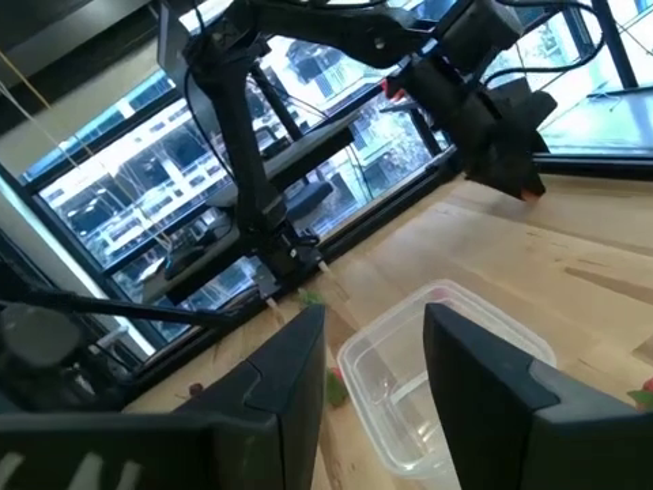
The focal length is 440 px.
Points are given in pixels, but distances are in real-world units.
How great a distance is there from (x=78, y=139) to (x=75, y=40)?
68.5cm

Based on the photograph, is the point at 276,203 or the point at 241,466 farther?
the point at 276,203

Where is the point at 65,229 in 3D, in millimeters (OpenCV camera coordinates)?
(-2009, -121, 3445)

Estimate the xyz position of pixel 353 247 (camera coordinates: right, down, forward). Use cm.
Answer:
(4.8, 0.4, 78.7)

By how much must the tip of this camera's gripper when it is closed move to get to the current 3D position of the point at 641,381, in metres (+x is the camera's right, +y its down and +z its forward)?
(0.185, 0.067, 0.161)

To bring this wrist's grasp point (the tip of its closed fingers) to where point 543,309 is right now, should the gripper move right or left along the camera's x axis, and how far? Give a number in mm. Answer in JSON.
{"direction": "right", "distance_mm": 174}

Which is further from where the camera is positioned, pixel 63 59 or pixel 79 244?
pixel 79 244

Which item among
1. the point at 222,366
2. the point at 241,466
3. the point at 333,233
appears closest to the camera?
the point at 241,466

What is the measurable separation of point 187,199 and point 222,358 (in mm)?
3037

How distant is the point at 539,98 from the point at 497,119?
0.177ft

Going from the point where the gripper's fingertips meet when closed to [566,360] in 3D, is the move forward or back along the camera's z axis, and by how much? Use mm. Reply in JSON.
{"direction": "forward", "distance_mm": 208}

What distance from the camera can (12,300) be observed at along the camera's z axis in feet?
2.259

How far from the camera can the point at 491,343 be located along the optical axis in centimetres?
8.0

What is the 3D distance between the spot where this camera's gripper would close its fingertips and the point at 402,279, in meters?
0.472

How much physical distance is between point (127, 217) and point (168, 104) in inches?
36.62

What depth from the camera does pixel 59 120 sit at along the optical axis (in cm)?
325.7

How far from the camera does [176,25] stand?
1375 mm

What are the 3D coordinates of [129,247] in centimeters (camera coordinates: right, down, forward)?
(-156.0, 1.6, 354.7)

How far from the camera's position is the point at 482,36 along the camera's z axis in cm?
47.8

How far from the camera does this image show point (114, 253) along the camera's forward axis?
3541 millimetres

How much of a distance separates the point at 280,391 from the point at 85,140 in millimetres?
3803

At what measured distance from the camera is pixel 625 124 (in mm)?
2435

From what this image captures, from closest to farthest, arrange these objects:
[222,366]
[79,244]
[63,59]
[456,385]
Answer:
[456,385]
[222,366]
[63,59]
[79,244]

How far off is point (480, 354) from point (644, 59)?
12.735 feet

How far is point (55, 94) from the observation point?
320.8 cm

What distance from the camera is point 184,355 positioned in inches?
30.11
